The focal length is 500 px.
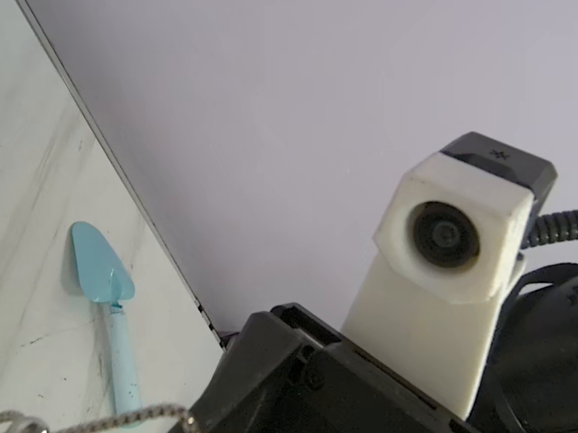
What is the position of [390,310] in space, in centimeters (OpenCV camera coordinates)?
(3.4, 3.1, 18.0)

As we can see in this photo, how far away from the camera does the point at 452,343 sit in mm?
171

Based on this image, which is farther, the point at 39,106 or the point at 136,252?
the point at 136,252

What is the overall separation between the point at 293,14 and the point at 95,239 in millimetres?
307

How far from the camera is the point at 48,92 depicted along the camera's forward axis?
1.705 feet

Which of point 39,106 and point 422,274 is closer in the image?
point 422,274

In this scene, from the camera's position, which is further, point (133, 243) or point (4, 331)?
point (133, 243)

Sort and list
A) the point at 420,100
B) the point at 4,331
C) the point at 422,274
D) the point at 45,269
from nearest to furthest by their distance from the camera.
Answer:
the point at 422,274
the point at 4,331
the point at 45,269
the point at 420,100

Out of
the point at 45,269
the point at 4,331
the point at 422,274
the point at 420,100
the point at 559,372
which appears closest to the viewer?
the point at 422,274

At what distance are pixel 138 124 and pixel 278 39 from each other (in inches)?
8.05

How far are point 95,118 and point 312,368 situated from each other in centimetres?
54.6

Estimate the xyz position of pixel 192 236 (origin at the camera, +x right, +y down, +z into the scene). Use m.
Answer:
(-0.136, 0.026, 0.676)

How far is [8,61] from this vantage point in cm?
48.4

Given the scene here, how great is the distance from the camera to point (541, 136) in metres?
0.548

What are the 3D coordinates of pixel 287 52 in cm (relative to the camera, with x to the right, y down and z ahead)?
(-0.5, -16.9, 55.8)

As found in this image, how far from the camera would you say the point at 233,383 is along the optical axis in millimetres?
156

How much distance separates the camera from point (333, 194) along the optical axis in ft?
2.021

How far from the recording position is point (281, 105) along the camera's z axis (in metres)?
0.583

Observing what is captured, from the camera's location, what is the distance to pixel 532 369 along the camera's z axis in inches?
8.76

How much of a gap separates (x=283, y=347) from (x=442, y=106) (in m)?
0.438

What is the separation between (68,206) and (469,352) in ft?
1.437

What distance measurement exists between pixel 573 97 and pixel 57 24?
0.573 metres

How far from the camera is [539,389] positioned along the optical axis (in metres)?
0.222
